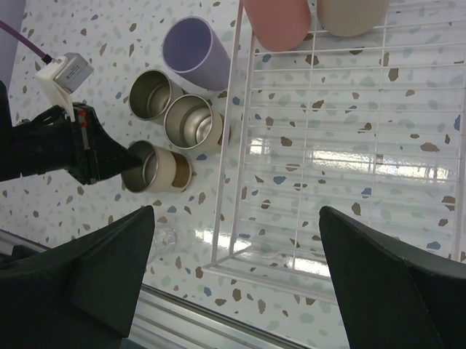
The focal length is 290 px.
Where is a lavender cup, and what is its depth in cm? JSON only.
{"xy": [194, 52], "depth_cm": 42.6}
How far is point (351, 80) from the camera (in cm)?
39.9
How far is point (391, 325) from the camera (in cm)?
7.9
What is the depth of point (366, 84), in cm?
39.2
